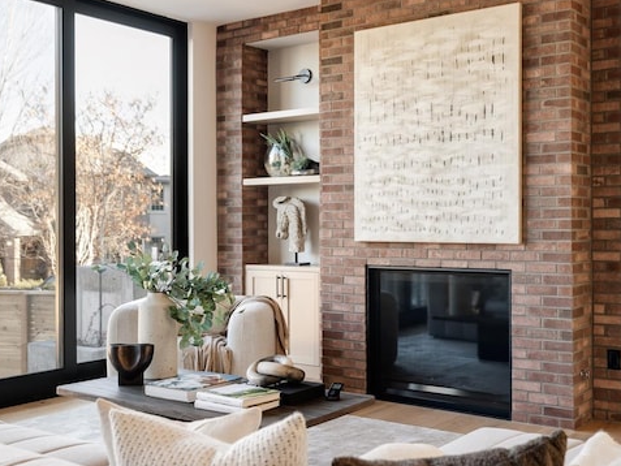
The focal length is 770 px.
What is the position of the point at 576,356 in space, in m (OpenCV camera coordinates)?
(1.46, 0.68, 4.19)

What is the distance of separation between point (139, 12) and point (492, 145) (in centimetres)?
283

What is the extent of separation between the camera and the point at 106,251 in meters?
5.38

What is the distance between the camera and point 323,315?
519 cm

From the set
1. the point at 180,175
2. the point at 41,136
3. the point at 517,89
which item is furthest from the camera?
the point at 180,175

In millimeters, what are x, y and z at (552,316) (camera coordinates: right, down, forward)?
(1334, 463, 4205)

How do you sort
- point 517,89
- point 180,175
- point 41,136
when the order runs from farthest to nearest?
point 180,175, point 41,136, point 517,89

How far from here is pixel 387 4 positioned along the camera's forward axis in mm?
4802

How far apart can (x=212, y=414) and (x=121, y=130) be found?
10.2 feet

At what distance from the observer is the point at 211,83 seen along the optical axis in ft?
19.9

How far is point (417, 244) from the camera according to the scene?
4714mm

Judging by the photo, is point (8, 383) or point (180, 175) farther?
point (180, 175)

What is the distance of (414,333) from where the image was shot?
484 cm

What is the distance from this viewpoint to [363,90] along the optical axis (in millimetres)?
4885

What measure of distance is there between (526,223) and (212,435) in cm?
293

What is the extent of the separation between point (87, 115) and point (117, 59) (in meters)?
0.49

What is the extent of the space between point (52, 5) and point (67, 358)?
7.54 ft

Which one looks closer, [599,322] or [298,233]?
[599,322]

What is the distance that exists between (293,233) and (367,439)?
2.05 m

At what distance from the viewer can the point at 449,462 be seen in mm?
1286

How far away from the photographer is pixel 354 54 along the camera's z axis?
493 centimetres

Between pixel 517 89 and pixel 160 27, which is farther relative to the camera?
pixel 160 27

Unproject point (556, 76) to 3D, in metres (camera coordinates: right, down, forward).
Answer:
(1.35, -0.86, 4.16)
